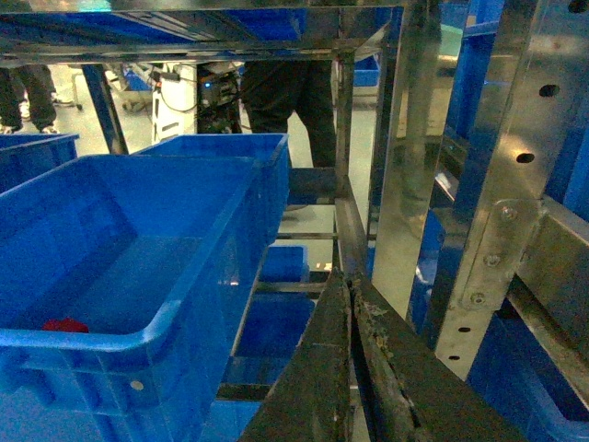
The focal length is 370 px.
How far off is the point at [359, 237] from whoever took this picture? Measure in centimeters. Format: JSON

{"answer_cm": 81.2}

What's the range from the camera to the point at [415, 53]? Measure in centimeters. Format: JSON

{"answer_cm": 23.4}

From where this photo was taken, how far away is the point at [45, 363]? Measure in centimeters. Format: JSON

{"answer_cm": 24.6}

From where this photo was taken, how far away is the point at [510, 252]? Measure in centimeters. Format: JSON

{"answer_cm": 33.6}

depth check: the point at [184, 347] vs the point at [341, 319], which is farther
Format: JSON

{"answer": "point at [184, 347]"}

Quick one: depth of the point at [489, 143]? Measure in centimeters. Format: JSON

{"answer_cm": 27.3}

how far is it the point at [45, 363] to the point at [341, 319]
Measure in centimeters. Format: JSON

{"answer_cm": 25.6}

